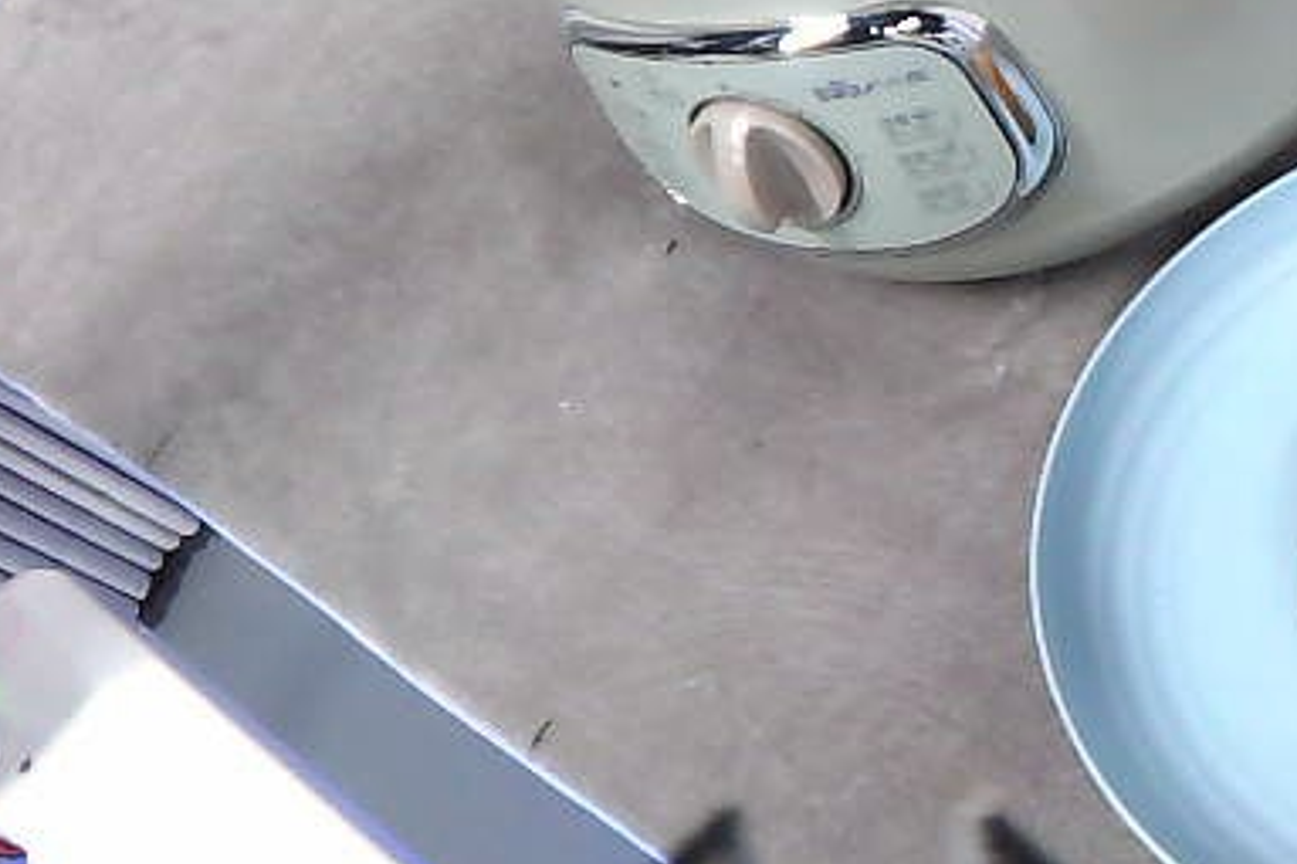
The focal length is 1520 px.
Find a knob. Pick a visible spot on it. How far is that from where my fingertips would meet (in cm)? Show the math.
Where the fingertips would meet: at (855, 845), depth ≈ 13.4 cm
Knob: at (780, 174), depth ≈ 34.8 cm
Ahead = object depth − fingertip depth = 34.8 − 13.4 = 21.4 cm
Right of the fingertips ≈ -1.7 cm
Down from the fingertips ≈ -11.2 cm
Straight-line distance = √(ahead² + right² + down²) = √(21.4² + (-1.7)² + (-11.2)²) = 24.2 cm
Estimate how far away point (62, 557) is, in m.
1.569
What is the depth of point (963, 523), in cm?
39.2
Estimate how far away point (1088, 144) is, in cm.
34.4
